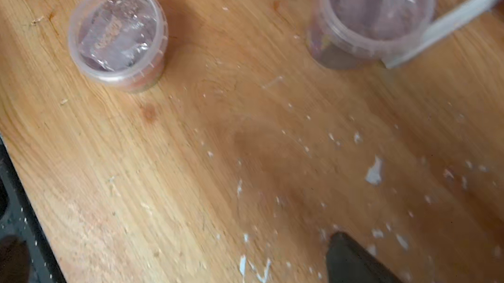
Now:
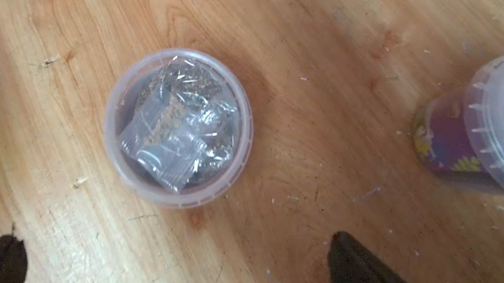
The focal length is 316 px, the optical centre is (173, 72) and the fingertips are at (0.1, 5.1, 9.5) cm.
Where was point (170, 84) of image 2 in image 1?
[111, 9]
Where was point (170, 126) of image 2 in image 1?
[112, 35]
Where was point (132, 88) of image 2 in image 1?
[86, 15]
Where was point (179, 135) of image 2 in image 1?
[119, 39]
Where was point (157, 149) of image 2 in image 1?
[104, 50]
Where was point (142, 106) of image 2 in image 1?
[93, 25]
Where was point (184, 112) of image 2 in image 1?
[121, 25]
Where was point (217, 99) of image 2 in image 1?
[142, 13]
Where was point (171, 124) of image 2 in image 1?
[113, 33]
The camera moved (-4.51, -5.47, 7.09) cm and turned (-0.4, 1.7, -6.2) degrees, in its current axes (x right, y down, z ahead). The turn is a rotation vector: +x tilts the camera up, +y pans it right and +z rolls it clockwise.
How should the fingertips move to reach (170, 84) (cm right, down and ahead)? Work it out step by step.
Match in image 1: (111, 9)
Lens distortion: small, but non-square pixels can throw off triangulation
Depth by eye ≈ 15.0 cm
Right of the camera = (x − centre x) × depth ÷ focal length = (170 − 173) × 15.0 ÷ 316 = -0.1 cm
Down from the camera = (y − centre y) × depth ÷ focal length = (84 − 72) × 15.0 ÷ 316 = 0.6 cm
Offset = (right, down, depth) − fingertips = (-0.1, 0.6, 15.0) − (0.1, 5.1, 9.5) = (-0.2, -4.5, 5.5) cm
Between the fingers? no
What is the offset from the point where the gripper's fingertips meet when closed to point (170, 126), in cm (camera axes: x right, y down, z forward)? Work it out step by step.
Match in image 1: (112, 35)
Lens distortion: small, but non-square pixels can throw off triangulation
Depth by eye ≈ 14.6 cm
Right of the camera ≈ -0.2 cm
Down from the camera ≈ 2.3 cm
Offset = (right, down, depth) − fingertips = (-0.2, 2.3, 14.6) − (0.1, 5.1, 9.5) = (-0.3, -2.8, 5.1) cm
Between the fingers? no
